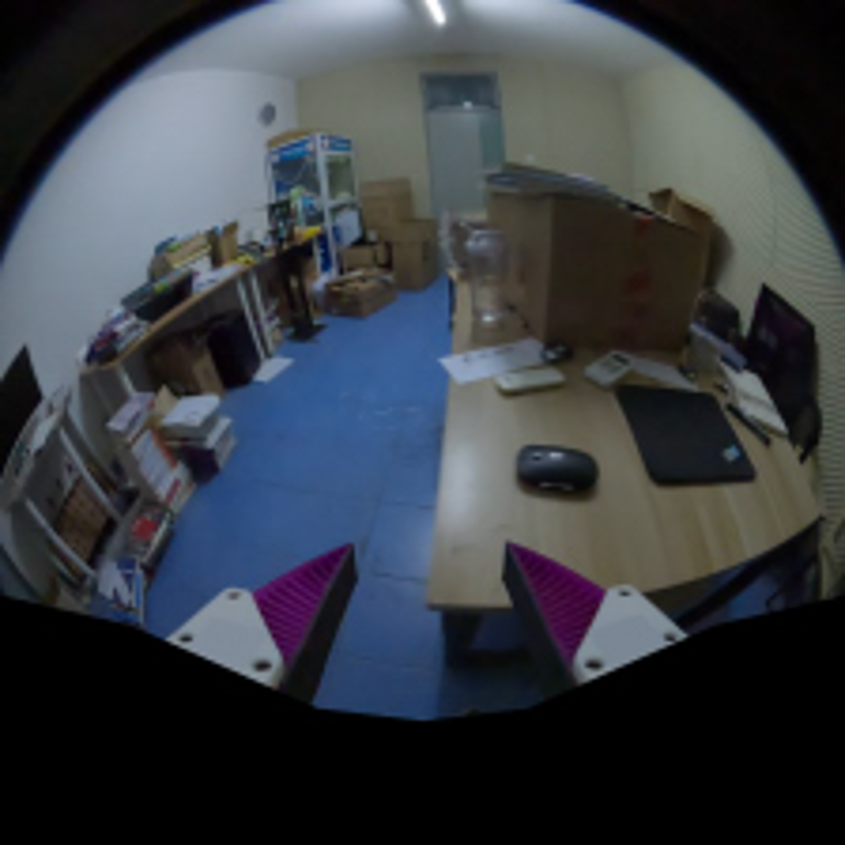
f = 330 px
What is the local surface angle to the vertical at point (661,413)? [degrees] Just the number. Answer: 90
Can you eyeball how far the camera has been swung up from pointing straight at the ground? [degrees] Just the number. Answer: 49
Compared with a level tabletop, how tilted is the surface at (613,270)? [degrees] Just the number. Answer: 90
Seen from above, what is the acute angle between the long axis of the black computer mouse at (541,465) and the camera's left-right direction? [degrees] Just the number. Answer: 15
